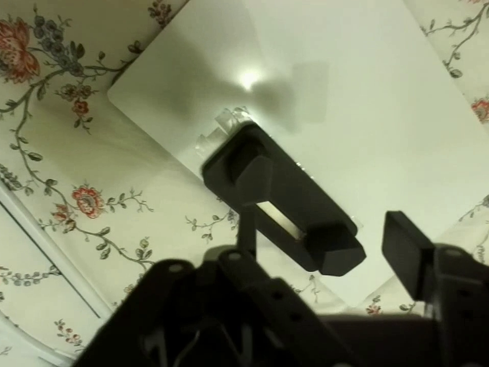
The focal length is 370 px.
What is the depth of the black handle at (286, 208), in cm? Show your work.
True span ≈ 14.8 cm
Opposite edges: (222, 145), (349, 270)
Apparent span = √((349 − 222)² + (270 − 145)²) = 178 px
Distance from the camera = focal length × true span ÷ apparent span = 370 × 14.8 ÷ 178 = 30.8 cm
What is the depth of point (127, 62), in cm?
26.2
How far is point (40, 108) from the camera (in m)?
0.261
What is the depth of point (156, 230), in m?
0.315
